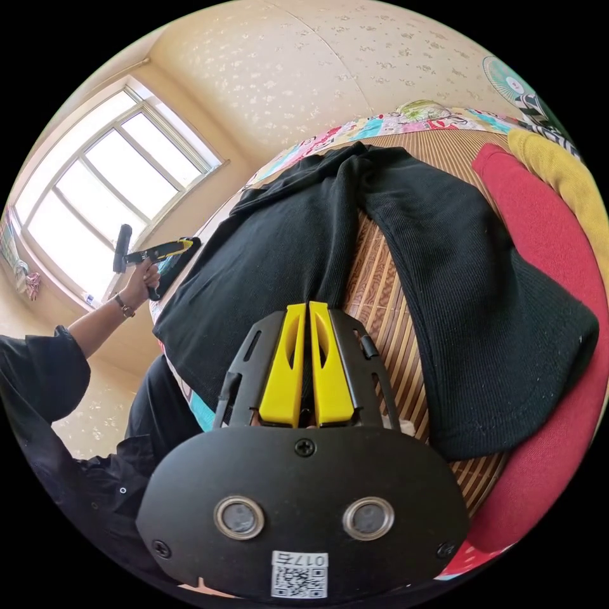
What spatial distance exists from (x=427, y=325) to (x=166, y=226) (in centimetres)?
197.2

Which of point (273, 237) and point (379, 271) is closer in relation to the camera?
point (379, 271)

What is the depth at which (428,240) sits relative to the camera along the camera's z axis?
14.2cm

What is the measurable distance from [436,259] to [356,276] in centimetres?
8.8

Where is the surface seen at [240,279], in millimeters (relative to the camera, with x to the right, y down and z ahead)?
(-105, -51, 284)

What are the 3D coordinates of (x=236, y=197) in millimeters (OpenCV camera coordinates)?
(-454, -760, 1020)

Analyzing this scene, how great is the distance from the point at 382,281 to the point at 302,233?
146 mm

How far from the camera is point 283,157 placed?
3.774ft

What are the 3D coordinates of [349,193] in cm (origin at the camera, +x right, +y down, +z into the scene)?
(7.2, -18.2, 23.9)

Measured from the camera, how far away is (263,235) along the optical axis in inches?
12.76

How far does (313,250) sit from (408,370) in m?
0.178

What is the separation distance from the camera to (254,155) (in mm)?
1567

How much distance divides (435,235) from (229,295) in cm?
28.9

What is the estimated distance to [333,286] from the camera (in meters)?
0.186

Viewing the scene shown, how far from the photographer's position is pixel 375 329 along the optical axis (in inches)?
5.94

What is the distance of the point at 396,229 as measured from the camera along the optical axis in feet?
0.559

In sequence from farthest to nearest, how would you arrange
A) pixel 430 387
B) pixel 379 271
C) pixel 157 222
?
pixel 157 222, pixel 379 271, pixel 430 387

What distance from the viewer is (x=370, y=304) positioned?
0.167m

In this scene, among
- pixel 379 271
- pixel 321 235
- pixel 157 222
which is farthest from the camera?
pixel 157 222

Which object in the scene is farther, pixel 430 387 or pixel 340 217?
pixel 340 217

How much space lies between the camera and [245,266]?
296 mm

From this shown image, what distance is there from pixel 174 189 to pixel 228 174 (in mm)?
629

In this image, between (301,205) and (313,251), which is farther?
(301,205)
